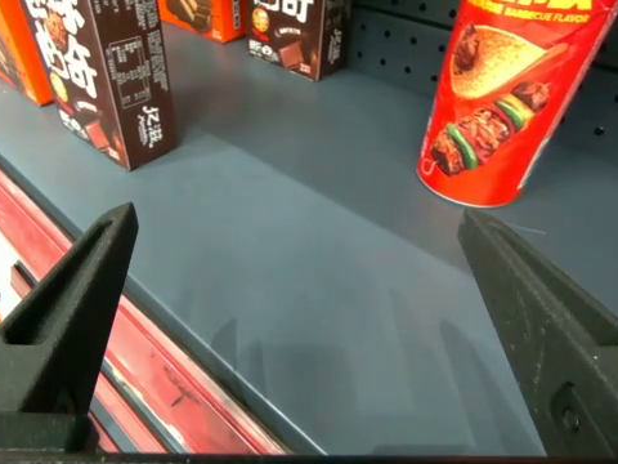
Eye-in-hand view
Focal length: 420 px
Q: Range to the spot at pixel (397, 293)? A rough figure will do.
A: about 24 centimeters
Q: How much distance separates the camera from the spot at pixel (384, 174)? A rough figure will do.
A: about 32 centimeters
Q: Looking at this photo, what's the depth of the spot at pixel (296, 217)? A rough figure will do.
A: about 29 centimeters
